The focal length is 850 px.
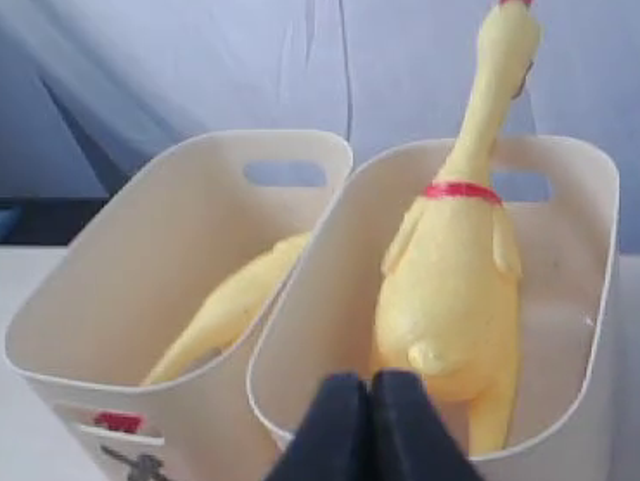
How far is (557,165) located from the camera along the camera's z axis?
0.539 meters

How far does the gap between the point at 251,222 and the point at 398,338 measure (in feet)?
0.857

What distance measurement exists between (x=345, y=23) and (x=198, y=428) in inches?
16.33

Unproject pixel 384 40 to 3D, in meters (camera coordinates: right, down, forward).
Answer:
(0.058, -0.180, 0.758)

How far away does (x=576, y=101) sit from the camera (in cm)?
72.0

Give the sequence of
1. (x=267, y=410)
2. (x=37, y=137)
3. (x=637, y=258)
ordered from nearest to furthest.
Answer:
(x=267, y=410), (x=637, y=258), (x=37, y=137)

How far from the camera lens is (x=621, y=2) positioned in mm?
643

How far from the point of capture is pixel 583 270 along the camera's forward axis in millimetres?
584

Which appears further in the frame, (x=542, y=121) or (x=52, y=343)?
(x=542, y=121)

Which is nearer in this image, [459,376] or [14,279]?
[459,376]

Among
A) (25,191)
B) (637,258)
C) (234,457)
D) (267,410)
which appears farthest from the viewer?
(25,191)

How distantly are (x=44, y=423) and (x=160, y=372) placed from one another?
0.520 ft

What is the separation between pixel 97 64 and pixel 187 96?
0.181 metres

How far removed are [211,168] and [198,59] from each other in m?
0.223

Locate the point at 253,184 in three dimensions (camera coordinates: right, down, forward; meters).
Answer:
(-0.055, -0.047, 0.704)

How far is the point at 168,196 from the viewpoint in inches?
26.51

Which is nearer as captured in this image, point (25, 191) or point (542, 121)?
point (542, 121)

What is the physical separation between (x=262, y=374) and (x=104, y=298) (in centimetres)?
20.2

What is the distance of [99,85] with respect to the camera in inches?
43.50

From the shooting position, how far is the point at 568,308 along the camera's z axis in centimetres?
60.7

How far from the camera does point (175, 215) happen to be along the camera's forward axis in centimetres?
68.0

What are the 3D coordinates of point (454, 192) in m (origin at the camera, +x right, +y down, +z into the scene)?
(0.082, -0.029, 0.515)

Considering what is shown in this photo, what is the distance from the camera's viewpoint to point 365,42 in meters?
0.767
